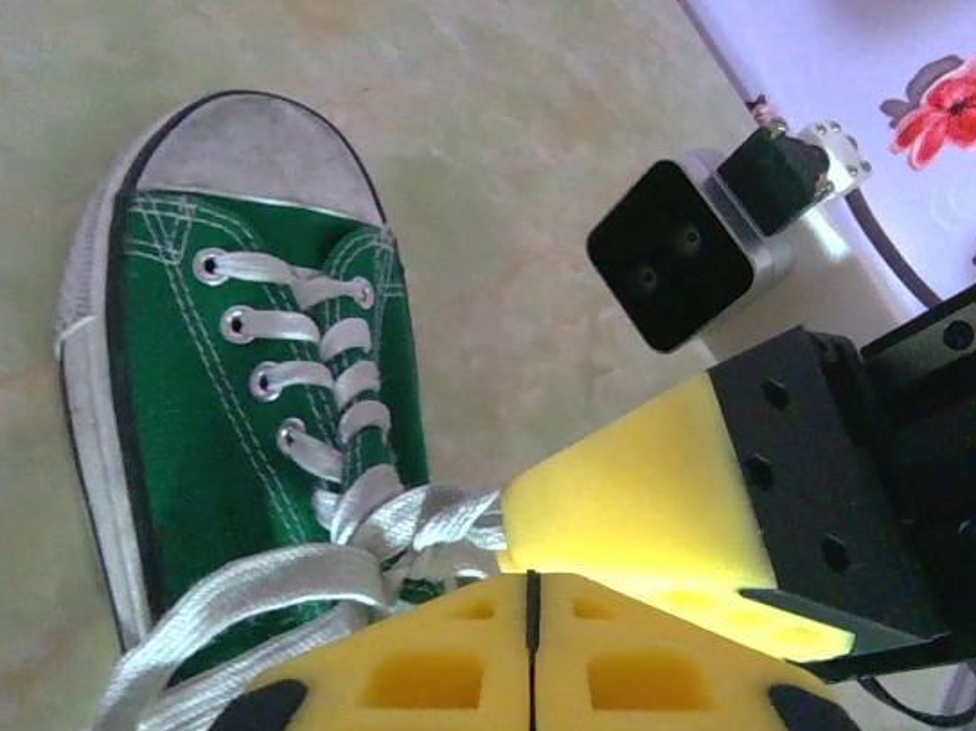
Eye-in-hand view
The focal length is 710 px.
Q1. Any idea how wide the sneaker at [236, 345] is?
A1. roughly 3.6 inches

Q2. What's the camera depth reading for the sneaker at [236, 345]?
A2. roughly 6.8 inches

